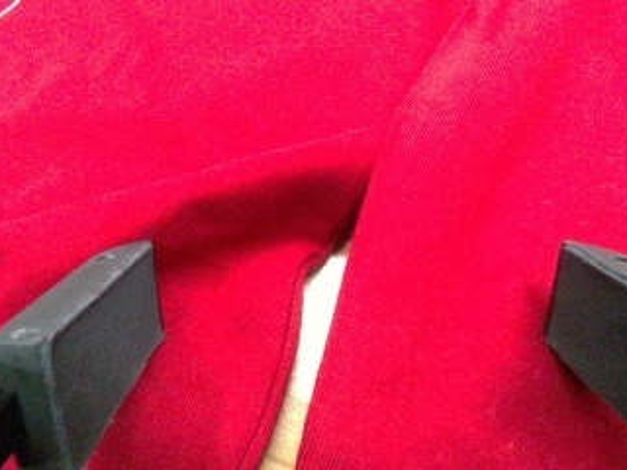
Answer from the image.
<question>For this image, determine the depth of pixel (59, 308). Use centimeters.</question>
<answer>It's 6.1 cm away.</answer>
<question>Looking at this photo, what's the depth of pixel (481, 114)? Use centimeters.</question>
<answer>It's roughly 10.0 cm from the lens.</answer>
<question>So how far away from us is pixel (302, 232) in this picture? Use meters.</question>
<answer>Estimated at 0.099 m.</answer>
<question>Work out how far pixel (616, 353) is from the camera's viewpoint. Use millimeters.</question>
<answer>It's about 70 mm away.</answer>
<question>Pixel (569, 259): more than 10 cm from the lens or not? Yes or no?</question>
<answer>No</answer>
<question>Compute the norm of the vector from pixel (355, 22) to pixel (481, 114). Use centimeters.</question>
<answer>They're about 6.7 cm apart.</answer>
